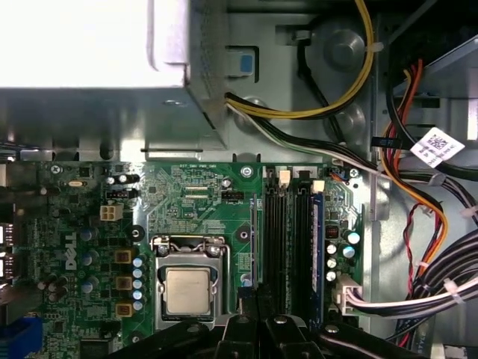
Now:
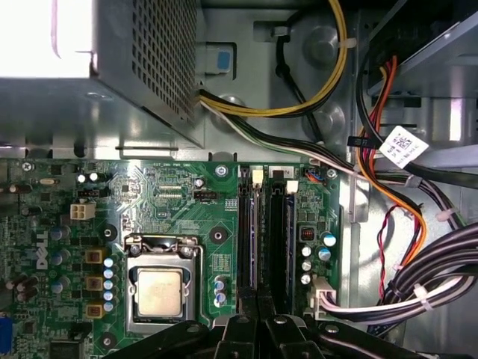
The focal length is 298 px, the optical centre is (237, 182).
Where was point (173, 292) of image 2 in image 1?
[201, 291]
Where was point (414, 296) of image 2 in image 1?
[444, 290]
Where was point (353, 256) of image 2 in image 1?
[374, 253]
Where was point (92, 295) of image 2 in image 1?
[121, 295]
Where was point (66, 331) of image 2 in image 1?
[96, 330]
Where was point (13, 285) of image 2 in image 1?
[44, 285]
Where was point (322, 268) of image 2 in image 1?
[345, 265]
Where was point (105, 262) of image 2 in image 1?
[134, 262]
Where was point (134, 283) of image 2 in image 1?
[162, 282]
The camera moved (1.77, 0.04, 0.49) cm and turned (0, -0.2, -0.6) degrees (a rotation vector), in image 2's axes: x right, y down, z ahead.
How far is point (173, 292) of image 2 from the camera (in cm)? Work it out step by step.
Match in image 1: (201, 291)
Lens distortion: small
Without the rotation = (201, 291) rotated by (0, 0.2, 0.6) degrees = (201, 291)
Disparity in x = 201 - 173 = 28 px
Pixels from centre = 201 - 237 = -36 px
Depth = (focal length * move right - pixels from centre * move ahead) / disparity = (298 * 1.77 - (-36) * 0.49) / 28 = (527.46 - (-17.64)) / 28 = 545.1 / 28 = 19.5 cm
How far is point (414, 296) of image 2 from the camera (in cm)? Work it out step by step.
Match in image 1: (444, 290)
Lens distortion: small
Without the rotation = (444, 290) rotated by (0, 0.2, 0.6) degrees = (444, 292)
Disparity in x = 444 - 414 = 30 px
Pixels from centre = 444 - 237 = 207 px
Depth = (focal length * move right - pixels from centre * move ahead) / disparity = (298 * 1.77 - 207 * 0.49) / 30 = (527.46 - 101.43) / 30 = 426.03 / 30 = 14.2 cm
